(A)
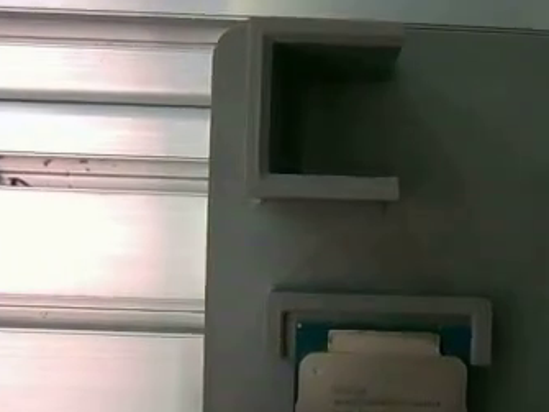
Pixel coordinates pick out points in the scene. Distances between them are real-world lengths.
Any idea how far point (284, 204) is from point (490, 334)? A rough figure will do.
approx. 67mm

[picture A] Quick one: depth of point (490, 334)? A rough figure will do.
approx. 172mm

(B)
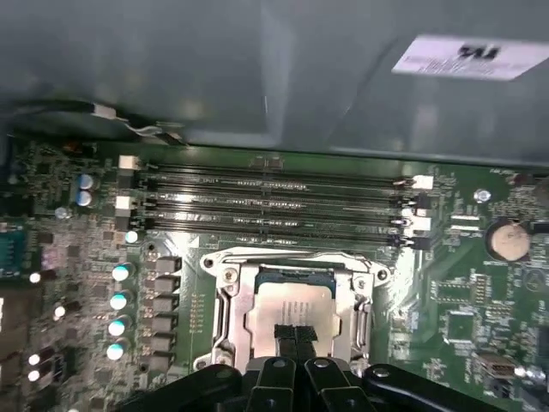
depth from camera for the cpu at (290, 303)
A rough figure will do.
approx. 178mm

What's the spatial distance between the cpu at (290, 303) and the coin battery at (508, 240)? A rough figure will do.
approx. 122mm

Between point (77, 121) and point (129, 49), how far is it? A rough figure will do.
approx. 83mm

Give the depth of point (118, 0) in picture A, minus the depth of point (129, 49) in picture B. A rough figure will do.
97mm

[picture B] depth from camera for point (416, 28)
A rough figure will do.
approx. 66mm

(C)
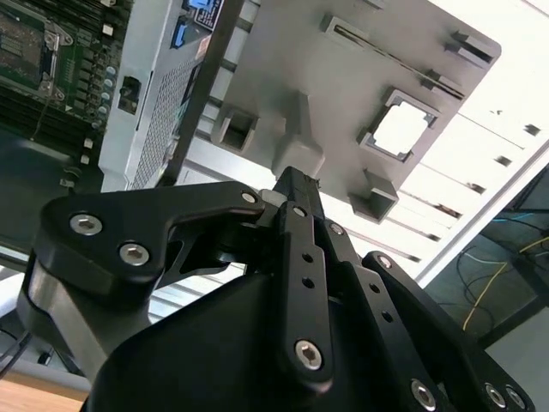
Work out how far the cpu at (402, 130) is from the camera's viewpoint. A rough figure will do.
approx. 337mm

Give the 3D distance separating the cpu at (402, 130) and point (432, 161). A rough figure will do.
approx. 68mm

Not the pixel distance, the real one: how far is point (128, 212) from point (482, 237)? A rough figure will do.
approx. 1618mm

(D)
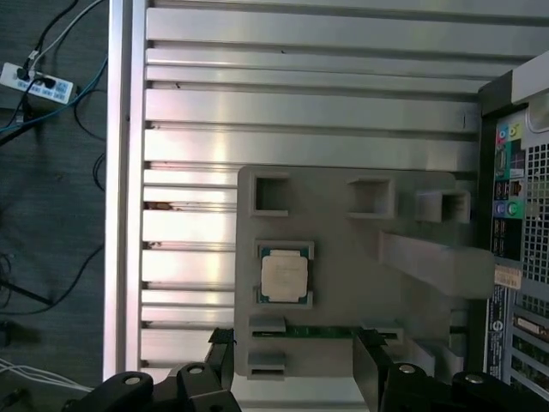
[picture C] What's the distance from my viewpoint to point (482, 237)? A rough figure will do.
approx. 1413mm

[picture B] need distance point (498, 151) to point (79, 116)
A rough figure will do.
approx. 195mm

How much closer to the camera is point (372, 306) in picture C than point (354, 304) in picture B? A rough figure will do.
96mm

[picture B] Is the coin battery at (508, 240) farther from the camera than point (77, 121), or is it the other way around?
the coin battery at (508, 240)

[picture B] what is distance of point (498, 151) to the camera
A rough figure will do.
approx. 163mm

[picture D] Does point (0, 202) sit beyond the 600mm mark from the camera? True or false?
true

